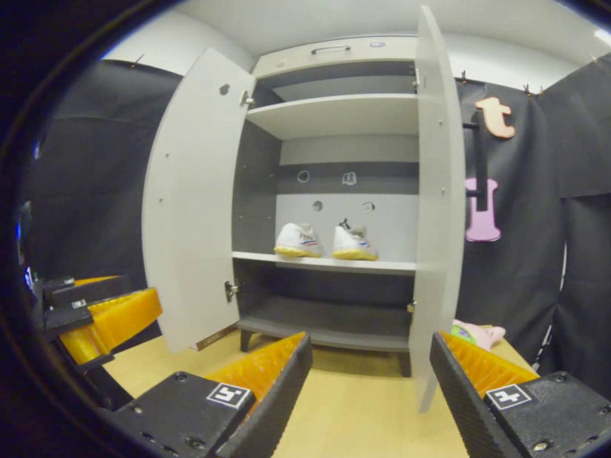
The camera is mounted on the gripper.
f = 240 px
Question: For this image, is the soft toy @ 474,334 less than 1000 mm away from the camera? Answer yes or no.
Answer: yes

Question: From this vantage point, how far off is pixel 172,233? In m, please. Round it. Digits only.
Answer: 0.43

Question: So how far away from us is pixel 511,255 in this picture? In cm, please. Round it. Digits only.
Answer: 72

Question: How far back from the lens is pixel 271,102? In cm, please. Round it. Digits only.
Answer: 72

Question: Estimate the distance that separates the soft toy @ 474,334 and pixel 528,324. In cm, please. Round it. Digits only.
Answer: 57

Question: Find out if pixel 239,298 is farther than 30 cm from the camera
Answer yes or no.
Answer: yes

